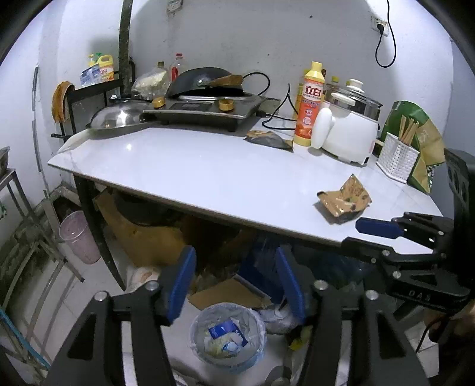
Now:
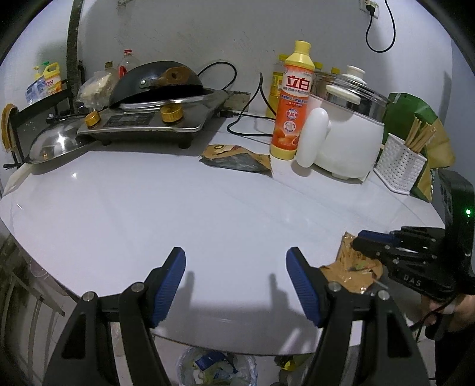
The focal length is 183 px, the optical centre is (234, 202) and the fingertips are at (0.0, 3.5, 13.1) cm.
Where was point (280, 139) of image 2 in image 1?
[300, 130]
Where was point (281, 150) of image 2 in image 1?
[301, 138]
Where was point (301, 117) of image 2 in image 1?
[314, 115]
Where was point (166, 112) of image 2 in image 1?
[223, 103]
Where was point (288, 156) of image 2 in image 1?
[306, 142]
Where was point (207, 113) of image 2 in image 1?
[250, 108]
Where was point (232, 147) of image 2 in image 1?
[267, 131]
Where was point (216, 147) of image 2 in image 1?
[255, 131]
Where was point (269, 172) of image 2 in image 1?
[291, 151]
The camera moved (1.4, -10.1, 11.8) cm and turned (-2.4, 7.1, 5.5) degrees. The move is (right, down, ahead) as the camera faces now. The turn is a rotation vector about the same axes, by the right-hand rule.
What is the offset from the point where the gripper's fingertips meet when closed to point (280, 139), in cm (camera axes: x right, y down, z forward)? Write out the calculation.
In image 1: (300, 130)
Lens distortion: too large to triangulate
Estimated depth: about 31.9 cm
Right of the camera: about 8.5 cm
Down from the camera: about -11.9 cm
Offset = (right, down, depth) - fingertips = (8.5, -11.9, 31.9) - (0.0, 3.5, 13.1) = (8.5, -15.4, 18.8) cm
Would the fingertips close on that exact spot? no
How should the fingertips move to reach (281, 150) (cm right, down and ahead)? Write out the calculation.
In image 1: (301, 138)
Lens distortion: too large to triangulate
Estimated depth: about 33.1 cm
Right of the camera: about 8.9 cm
Down from the camera: about -10.0 cm
Offset = (right, down, depth) - fingertips = (8.9, -10.0, 33.1) - (0.0, 3.5, 13.1) = (8.9, -13.5, 20.0) cm
Would the fingertips close on that exact spot? no
